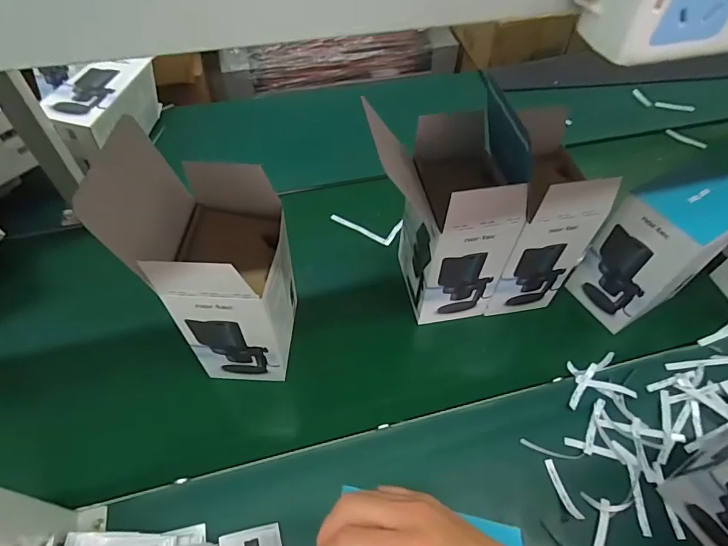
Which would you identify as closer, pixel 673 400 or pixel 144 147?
pixel 144 147

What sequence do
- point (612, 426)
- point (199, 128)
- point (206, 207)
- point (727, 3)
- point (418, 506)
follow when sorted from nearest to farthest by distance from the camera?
point (727, 3)
point (418, 506)
point (206, 207)
point (612, 426)
point (199, 128)

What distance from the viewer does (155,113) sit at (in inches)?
38.78

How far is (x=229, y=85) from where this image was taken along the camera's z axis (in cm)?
140.1

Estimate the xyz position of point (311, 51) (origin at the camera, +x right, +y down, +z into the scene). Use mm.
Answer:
(-168, -706, 1420)

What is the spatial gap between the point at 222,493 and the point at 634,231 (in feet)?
2.202

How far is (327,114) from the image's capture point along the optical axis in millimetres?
1137

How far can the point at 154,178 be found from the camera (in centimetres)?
50.6

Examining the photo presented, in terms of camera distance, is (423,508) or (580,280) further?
(580,280)

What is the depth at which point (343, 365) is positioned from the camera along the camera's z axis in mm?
816

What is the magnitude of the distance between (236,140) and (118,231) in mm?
732

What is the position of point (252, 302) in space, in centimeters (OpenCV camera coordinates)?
(-12.4, 3.3, 49.8)

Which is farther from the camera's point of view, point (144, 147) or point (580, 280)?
point (580, 280)

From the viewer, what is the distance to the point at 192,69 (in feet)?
4.419

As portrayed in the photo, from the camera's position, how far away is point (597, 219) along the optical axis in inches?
23.25

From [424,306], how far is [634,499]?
379 millimetres

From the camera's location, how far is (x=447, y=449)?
2.064ft

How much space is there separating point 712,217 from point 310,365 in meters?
0.648

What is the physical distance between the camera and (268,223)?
575 mm

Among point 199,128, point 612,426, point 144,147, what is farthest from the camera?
point 199,128

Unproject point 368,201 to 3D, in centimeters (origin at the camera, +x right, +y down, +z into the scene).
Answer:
(1.0, -14.1, 88.5)

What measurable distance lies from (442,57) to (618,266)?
3.684 feet

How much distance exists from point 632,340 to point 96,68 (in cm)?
115.8
